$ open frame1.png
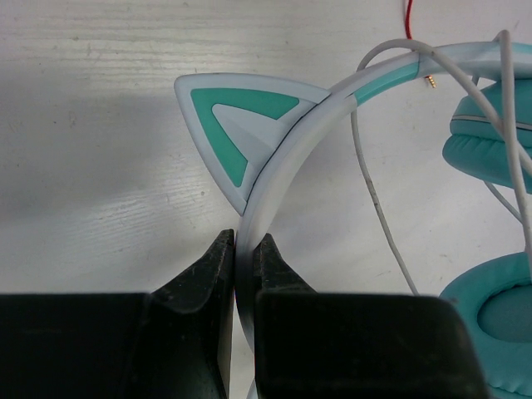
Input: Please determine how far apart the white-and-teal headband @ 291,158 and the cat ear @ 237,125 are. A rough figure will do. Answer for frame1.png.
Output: It's about 1in.
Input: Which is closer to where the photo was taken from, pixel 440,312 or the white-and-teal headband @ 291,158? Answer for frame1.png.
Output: It's pixel 440,312.
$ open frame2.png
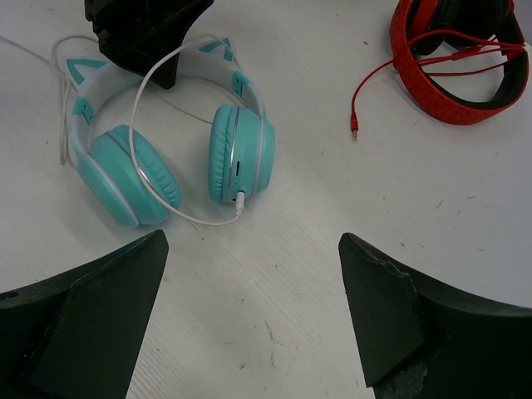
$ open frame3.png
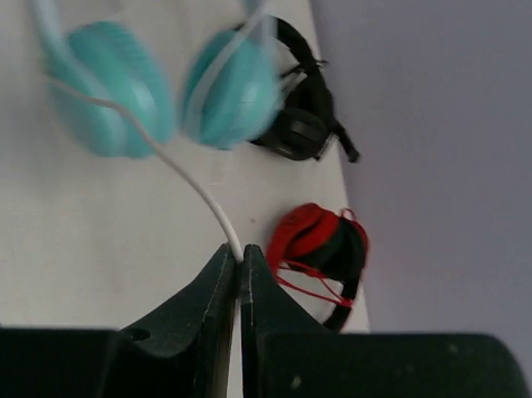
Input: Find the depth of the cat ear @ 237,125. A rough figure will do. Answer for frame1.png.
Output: The cat ear @ 237,125 sits about 4in away.
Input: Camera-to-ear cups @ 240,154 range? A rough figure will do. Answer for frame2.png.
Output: The ear cups @ 240,154 sit about 10in away.
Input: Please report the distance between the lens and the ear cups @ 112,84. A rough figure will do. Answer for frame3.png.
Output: Depth: 10in.
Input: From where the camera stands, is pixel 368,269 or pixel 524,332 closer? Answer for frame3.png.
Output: Pixel 524,332 is closest.
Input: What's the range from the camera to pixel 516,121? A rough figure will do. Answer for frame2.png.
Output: 17in.
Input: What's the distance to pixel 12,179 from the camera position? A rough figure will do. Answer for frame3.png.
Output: Pixel 12,179 sits about 15in away.
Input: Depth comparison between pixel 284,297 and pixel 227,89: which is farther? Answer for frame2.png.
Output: Probably pixel 227,89.
